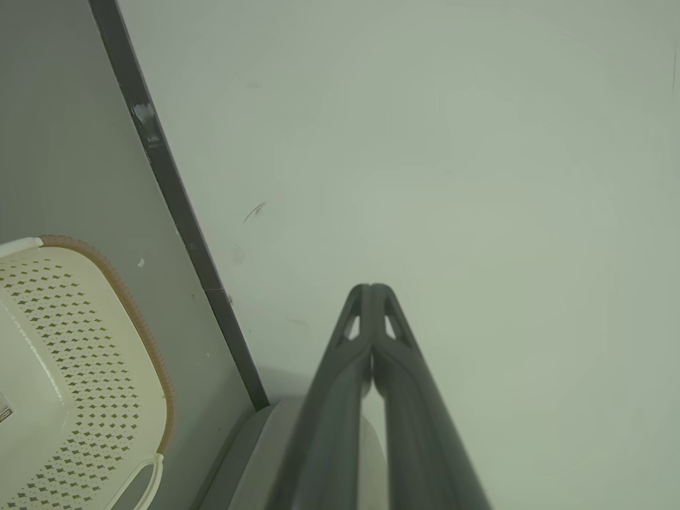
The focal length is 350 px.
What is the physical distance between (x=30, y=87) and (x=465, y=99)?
0.579m

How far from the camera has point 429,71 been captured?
48.0cm

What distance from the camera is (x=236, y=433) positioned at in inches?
31.92

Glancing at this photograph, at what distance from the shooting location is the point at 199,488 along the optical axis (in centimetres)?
68.0

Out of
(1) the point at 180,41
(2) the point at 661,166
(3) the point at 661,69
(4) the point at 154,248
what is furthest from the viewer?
(4) the point at 154,248

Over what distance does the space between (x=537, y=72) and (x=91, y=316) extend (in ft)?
2.100

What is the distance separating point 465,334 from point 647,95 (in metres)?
0.482

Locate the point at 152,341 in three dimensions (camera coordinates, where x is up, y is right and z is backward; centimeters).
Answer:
(-10.1, -21.5, -42.5)

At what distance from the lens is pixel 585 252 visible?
53.4cm

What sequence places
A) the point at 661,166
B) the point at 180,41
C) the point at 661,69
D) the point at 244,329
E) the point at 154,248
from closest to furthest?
the point at 661,69
the point at 661,166
the point at 180,41
the point at 154,248
the point at 244,329

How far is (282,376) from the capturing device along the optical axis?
833 millimetres

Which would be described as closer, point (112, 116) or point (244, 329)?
point (112, 116)

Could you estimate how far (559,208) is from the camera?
0.515m

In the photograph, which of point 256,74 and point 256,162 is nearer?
point 256,74

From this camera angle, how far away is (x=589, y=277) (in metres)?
0.550

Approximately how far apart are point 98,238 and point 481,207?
0.585 meters

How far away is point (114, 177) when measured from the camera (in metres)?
0.574

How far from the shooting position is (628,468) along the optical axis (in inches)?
28.28

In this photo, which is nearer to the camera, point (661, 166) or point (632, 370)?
point (661, 166)

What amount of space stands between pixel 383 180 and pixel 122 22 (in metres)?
0.479

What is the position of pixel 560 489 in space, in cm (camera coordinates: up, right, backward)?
(-58.0, 54.1, -79.6)

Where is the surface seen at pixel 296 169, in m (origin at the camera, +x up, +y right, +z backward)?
(0.143, -0.072, -0.595)

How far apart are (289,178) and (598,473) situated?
95.6 centimetres
